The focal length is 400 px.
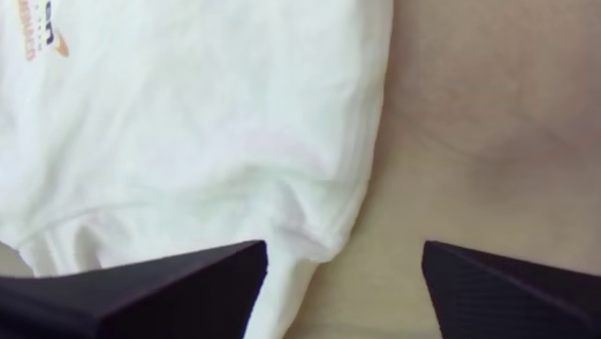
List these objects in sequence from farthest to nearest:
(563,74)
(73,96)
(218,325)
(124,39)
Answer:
(73,96) > (124,39) > (563,74) > (218,325)

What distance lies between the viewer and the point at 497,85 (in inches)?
4.42

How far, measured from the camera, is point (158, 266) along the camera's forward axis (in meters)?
0.070

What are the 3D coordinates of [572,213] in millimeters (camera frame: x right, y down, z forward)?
(99, 18, 119)

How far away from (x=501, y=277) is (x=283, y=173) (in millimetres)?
97

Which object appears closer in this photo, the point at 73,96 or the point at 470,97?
the point at 470,97

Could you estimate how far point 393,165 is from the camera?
5.29 inches

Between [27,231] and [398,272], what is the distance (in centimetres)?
24.9

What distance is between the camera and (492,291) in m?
0.064

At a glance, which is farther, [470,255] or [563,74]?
[563,74]

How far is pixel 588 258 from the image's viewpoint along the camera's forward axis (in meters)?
0.124

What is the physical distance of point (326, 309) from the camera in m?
0.170

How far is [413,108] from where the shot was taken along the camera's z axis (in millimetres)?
124

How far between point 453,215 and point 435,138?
3.0cm

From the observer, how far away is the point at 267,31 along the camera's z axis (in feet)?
0.424

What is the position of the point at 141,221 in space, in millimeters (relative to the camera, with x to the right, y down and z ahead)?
(-80, 26, 185)

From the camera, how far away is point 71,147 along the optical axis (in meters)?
0.184

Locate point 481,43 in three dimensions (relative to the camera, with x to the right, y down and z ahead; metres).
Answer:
(0.056, -0.039, 0.109)

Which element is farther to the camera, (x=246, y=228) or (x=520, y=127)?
(x=246, y=228)

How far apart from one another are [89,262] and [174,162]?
0.106m

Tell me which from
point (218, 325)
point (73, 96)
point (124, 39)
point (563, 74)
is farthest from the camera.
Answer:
point (73, 96)

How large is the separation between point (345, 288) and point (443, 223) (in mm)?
52
